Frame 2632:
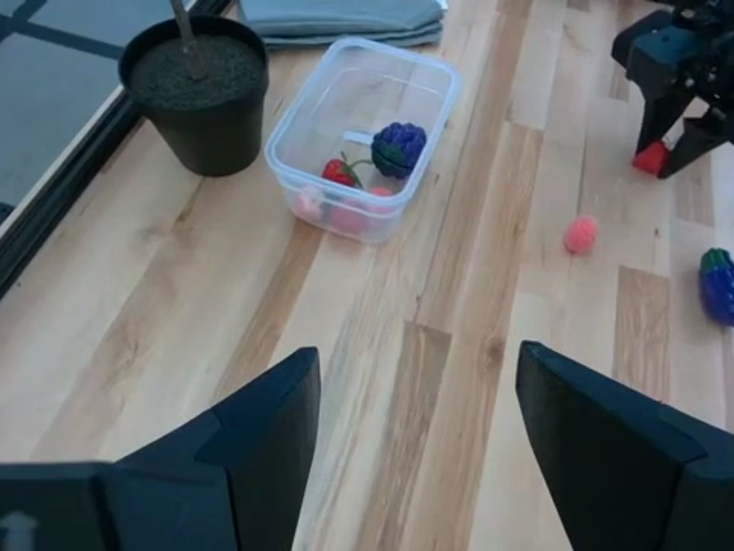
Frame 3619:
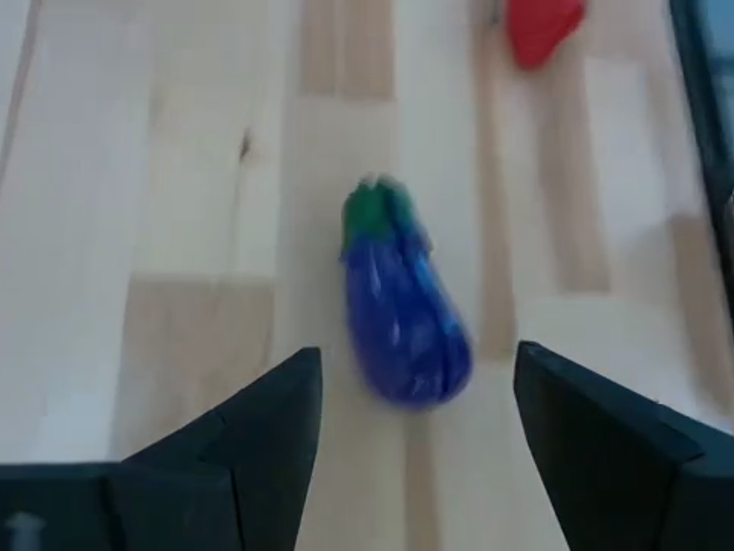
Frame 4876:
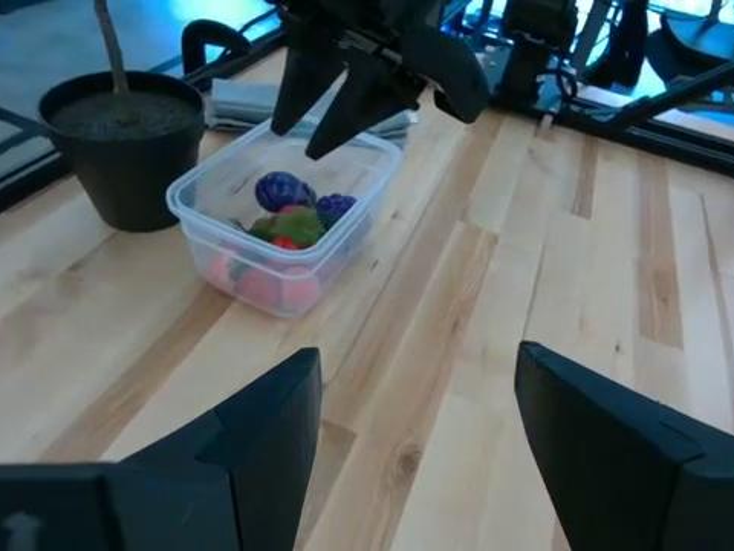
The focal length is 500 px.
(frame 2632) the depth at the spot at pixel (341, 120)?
approximately 51.9 cm

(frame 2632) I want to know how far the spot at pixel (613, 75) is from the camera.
approximately 57.8 cm

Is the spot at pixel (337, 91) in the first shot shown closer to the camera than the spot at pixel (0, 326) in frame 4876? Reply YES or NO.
NO

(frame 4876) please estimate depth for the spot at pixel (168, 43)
approximately 285.3 cm

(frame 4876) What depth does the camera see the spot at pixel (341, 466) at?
approximately 30.6 cm

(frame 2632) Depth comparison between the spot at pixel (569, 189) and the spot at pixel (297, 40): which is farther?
the spot at pixel (297, 40)

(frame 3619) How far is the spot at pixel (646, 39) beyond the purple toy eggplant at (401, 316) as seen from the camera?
approximately 9.4 cm

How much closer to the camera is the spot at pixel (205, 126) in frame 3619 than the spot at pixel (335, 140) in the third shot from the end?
32.4 cm

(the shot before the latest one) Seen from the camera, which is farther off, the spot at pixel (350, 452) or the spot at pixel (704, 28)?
the spot at pixel (704, 28)

